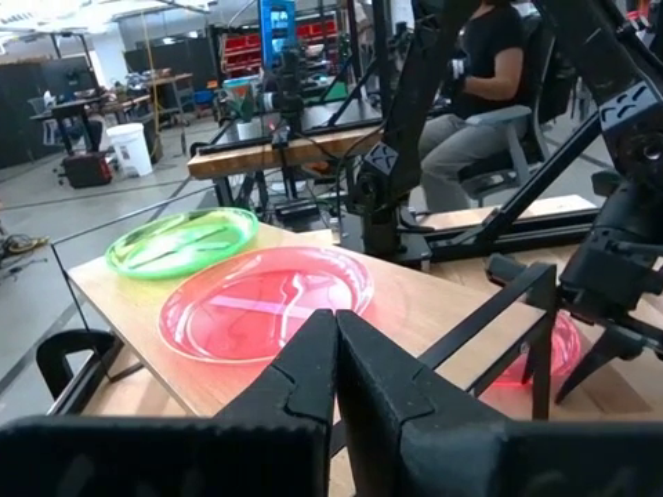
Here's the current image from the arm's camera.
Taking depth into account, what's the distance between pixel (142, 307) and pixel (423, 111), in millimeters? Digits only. 392
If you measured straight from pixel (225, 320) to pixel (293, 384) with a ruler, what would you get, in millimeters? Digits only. 259
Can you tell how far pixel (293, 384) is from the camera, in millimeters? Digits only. 66
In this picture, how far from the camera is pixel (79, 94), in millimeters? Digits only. 4650
